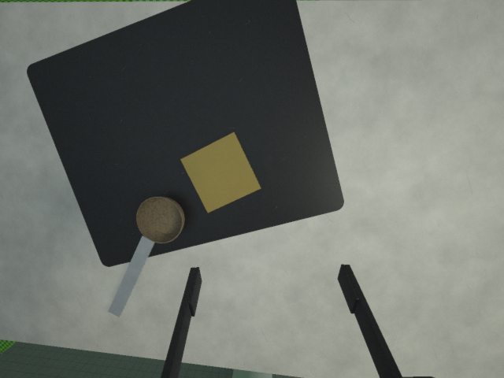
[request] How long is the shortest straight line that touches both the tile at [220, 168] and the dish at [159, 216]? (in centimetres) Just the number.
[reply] 3.6
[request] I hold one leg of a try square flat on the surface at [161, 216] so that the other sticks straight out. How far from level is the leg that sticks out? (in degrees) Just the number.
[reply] 90
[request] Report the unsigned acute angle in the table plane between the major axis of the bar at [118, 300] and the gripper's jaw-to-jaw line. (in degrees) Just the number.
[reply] 61
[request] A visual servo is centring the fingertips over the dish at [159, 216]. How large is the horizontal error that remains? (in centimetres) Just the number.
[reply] 19.2
